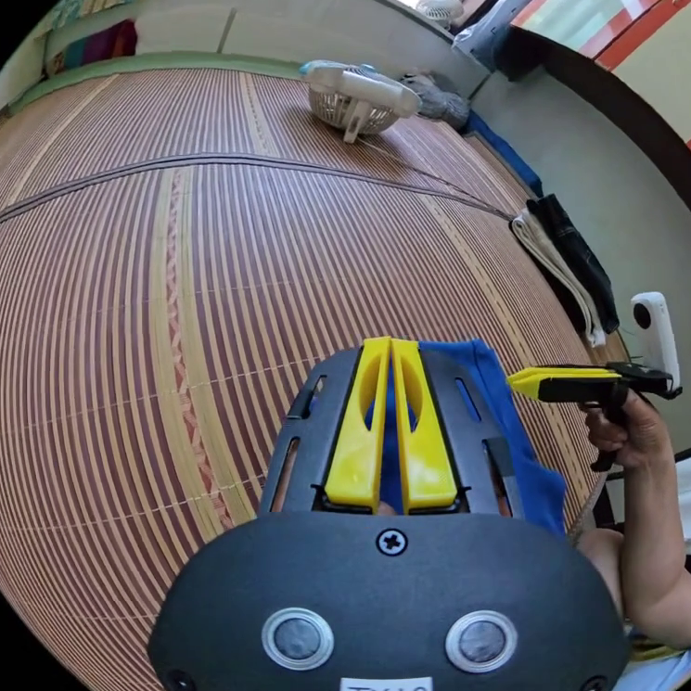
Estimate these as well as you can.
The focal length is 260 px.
Estimate depth: the point at x=539, y=447. Answer in inches. No need to be exact. 16 inches.
Can you measure the point at x=591, y=287 to the point at x=238, y=234? Answer in inches. No need to be exact. 44 inches.
distance camera the point at x=591, y=287
Answer in inches. No need to be exact. 26 inches.
Find the depth of the point at x=566, y=476. Answer in inches. No need to be exact. 16 inches.
Please compare the point at x=606, y=243 and the point at x=535, y=275 and say which is nearer to the camera. The point at x=535, y=275.
